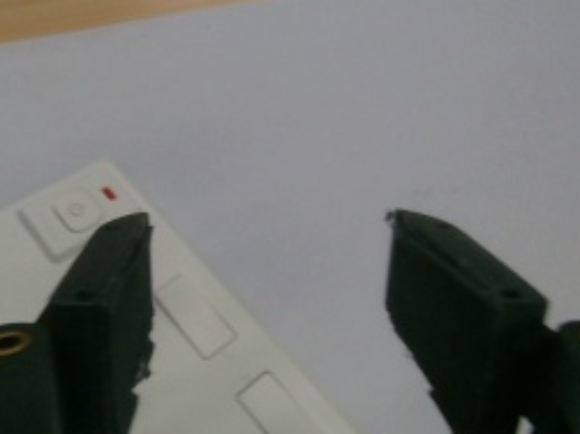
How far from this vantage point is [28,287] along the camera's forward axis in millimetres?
157

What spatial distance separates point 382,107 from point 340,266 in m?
0.111

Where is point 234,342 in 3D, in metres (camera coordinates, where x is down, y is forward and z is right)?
(0.041, 0.163, -0.018)

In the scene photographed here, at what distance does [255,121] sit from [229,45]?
0.208ft

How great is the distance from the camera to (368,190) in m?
0.250

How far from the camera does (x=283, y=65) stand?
294 millimetres

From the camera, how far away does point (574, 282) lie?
243 millimetres

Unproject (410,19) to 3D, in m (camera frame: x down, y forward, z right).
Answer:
(-0.131, 0.348, 0.078)

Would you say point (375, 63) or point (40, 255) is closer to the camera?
point (40, 255)

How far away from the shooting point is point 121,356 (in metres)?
0.075

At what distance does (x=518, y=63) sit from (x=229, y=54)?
0.610 feet

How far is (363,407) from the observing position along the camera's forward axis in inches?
7.35

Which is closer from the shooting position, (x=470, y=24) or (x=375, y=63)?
(x=375, y=63)

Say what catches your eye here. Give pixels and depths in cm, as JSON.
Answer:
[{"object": "strip", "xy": [15, 259], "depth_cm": 16.1}]

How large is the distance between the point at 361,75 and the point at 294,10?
6.9 cm

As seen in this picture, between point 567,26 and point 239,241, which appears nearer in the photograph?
point 239,241

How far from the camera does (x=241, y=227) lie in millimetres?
221

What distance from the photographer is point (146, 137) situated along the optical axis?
0.787 ft
